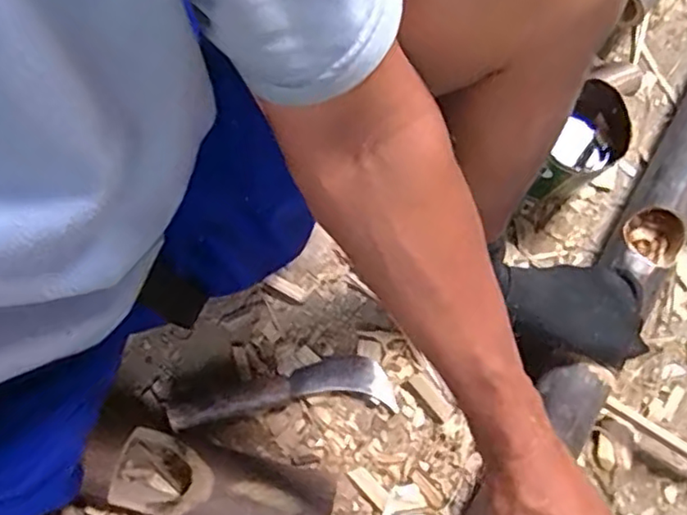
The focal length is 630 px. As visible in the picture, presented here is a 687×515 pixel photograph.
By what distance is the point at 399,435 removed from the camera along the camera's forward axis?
0.683 meters

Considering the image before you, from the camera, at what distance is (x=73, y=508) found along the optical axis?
2.164 ft

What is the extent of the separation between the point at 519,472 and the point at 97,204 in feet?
0.975

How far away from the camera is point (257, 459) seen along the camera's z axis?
0.654 m

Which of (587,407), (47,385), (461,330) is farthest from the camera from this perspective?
(587,407)

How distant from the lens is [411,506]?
0.660 metres

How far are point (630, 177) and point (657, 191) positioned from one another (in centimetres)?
7.3

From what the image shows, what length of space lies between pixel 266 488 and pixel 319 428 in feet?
0.291

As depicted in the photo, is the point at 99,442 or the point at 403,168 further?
the point at 99,442

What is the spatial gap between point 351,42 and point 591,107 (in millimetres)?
484

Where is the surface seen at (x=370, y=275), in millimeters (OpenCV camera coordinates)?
(16, 11, 378)

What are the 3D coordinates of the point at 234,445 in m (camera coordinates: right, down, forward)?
(-0.117, 0.202, 0.680)

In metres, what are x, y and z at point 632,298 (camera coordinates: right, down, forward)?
(0.284, 0.040, 0.622)

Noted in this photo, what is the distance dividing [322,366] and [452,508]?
7.86 inches

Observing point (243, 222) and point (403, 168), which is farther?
point (243, 222)

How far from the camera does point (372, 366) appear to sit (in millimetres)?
693

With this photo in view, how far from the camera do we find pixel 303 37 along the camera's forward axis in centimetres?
26.0

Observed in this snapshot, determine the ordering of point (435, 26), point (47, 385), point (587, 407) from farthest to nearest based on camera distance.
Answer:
1. point (587, 407)
2. point (47, 385)
3. point (435, 26)

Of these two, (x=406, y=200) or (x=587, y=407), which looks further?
(x=587, y=407)

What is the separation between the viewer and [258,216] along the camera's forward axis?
1.635ft

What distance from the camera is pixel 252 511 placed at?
2.011 feet

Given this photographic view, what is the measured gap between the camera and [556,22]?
12.86 inches

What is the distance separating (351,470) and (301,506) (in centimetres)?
8.2
